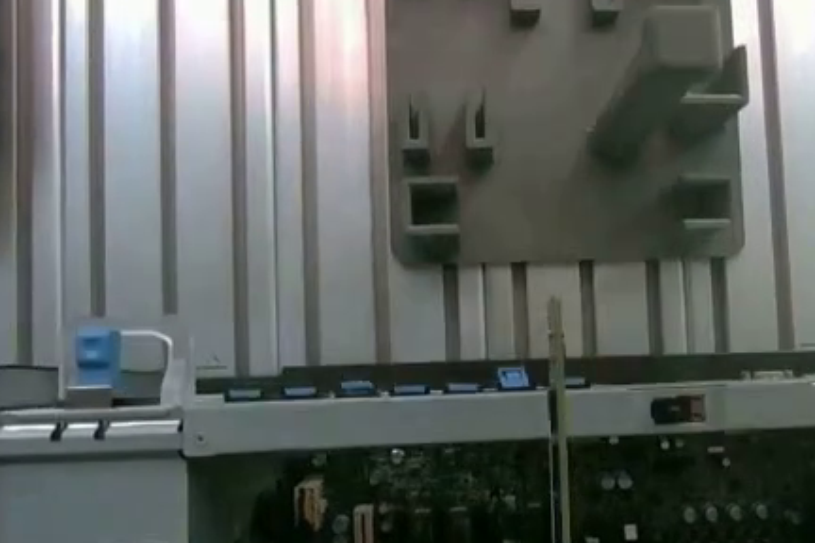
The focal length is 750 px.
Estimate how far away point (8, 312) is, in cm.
41.2
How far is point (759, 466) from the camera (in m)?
0.42
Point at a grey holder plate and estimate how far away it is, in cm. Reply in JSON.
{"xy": [568, 68], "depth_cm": 44.0}
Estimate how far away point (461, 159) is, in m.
0.43
